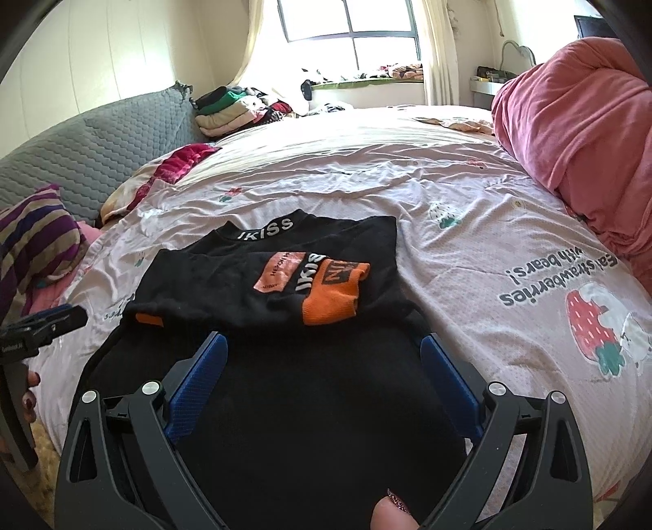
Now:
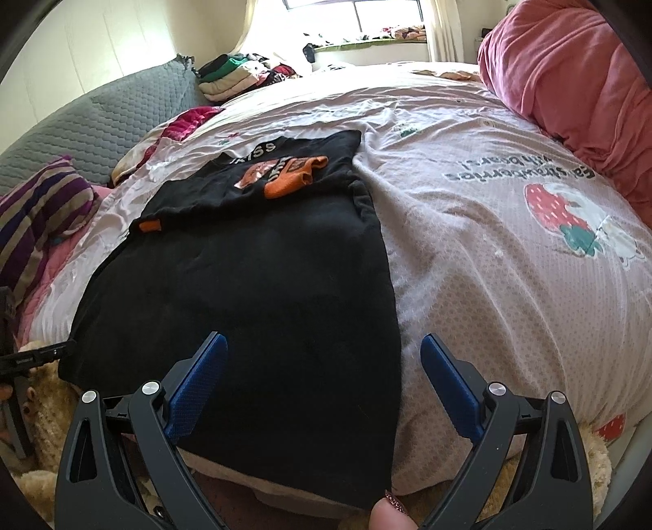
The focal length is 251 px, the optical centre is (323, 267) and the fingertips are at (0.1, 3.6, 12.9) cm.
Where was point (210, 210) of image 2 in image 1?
[229, 328]
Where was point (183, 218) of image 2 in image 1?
[193, 326]
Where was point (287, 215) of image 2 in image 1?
[334, 354]
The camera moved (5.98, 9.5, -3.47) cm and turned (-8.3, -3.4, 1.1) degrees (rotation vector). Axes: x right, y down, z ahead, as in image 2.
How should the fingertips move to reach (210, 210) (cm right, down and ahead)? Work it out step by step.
In image 1: (229, 328)
Lens distortion: too large to triangulate
Estimated depth ≈ 27.3 cm
Right of the camera ≈ -13.7 cm
Down from the camera ≈ -6.8 cm
From the fingertips = (right, down, depth) − fingertips = (-13.7, -6.8, 27.3) − (0.1, 3.6, 12.9) = (-13.8, -10.4, 14.4) cm
Between the fingers? no
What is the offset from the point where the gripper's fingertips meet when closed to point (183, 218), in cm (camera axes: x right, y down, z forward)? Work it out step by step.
In image 1: (193, 326)
Lens distortion: too large to triangulate
Estimated depth ≈ 28.7 cm
Right of the camera ≈ -18.5 cm
Down from the camera ≈ -6.4 cm
From the fingertips = (right, down, depth) − fingertips = (-18.5, -6.4, 28.7) − (0.1, 3.6, 12.9) = (-18.6, -10.0, 15.8) cm
Between the fingers? no
